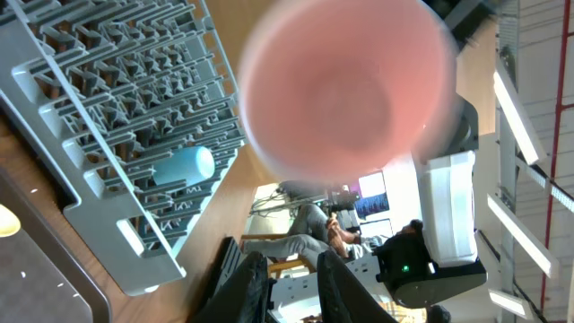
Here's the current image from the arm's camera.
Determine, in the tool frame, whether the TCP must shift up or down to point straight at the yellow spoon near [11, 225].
It's down in the gripper's frame.
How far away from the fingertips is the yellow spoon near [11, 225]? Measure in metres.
Around 0.340 metres, I'd say.
